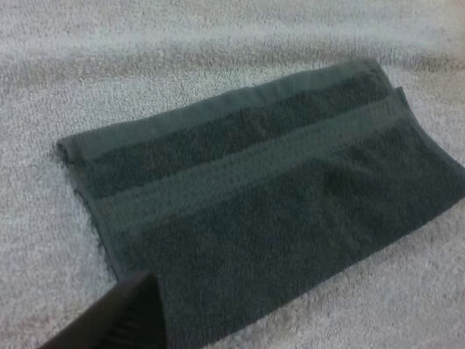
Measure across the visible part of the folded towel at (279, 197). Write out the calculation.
Physical size ≈ 15.5 cm
Opposite edges: (230, 91), (319, 282)
Apparent size = √((319 − 230)² + (282 − 91)²) = 211 px
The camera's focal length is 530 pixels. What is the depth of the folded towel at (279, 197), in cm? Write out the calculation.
Distance from the camera = focal length × physical size / apparent size = 530 × 15.5 / 211 = 38.9 cm
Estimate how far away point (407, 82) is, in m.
0.491
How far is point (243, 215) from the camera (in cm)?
37.0
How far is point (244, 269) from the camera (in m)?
0.358
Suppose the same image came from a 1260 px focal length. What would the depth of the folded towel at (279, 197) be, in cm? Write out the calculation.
Distance from the camera = focal length × physical size / apparent size = 1260 × 15.5 / 211 = 92.6 cm
